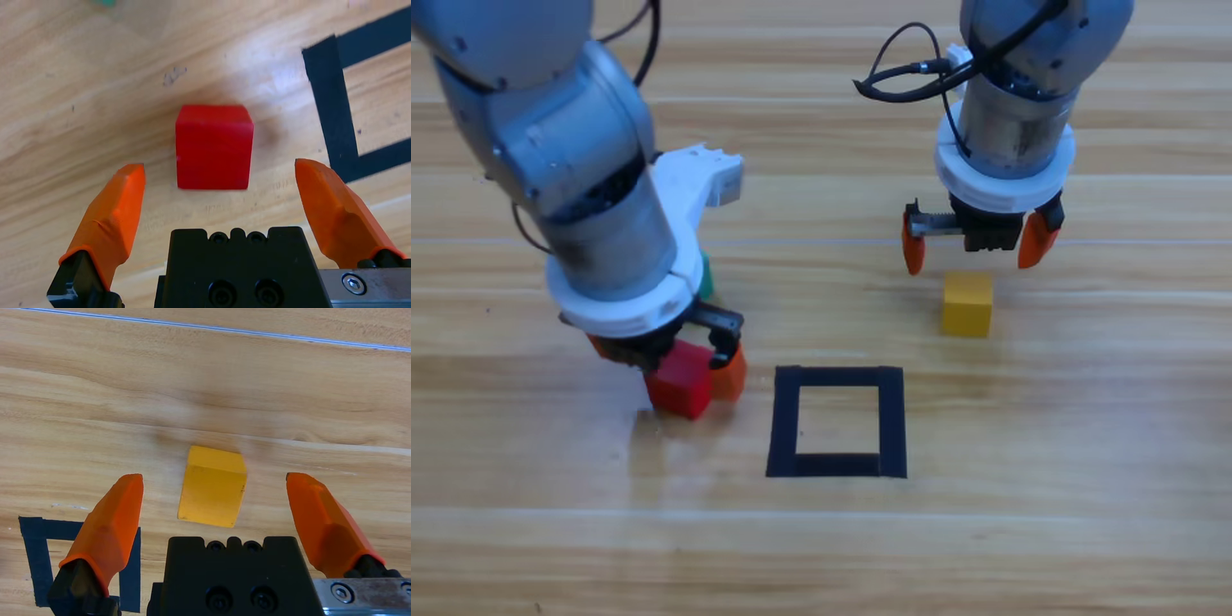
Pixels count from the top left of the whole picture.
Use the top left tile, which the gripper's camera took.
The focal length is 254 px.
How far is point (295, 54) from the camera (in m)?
0.150
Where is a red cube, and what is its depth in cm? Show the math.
Pixel: (213, 146)
Edges: (176, 147), (251, 147)
Apparent size = 251 - 176 = 75 px
True size ~ 3.9 cm
Distance from the camera = focal length * true size / apparent size = 254 * 3.9 / 75 = 13.2 cm
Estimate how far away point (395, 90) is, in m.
0.158
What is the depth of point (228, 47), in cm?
14.9
